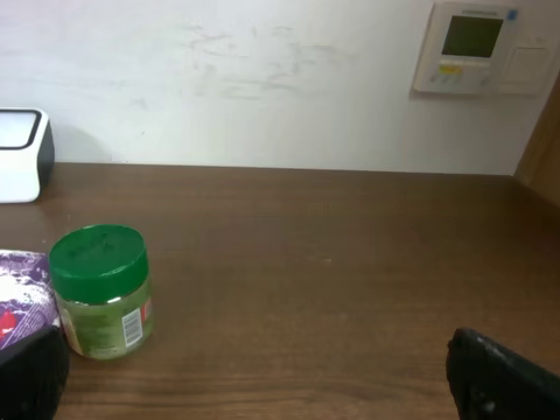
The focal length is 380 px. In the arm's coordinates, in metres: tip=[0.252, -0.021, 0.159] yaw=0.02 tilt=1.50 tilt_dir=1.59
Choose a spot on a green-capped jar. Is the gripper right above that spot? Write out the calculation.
Green-capped jar: pixel (99, 256)
Where the gripper would land: below the image
Gap right in the image ≈ -0.104 m
Gap up in the image ≈ 0.149 m
Image right, in the arm's axes = (cos(yaw), sin(yaw)) = (cos(0.02), sin(0.02)) = (1.000, 0.020)
Image up, in the arm's axes = (-sin(yaw), cos(yaw)) = (-0.020, 1.000)
Move = gap right × image right + gap up × image up = -0.104 × (1.000, 0.020) + 0.149 × (-0.020, 1.000) = (-0.107, 0.147) m
Goal = tip + move = (0.252, -0.021) + (-0.107, 0.147) = (0.145, 0.126) m
Length of the move = √((-0.107)² + 0.147²) = 0.182 m
Lined up (within 0.02 m)? 0.182 ≥ 0.02, so no
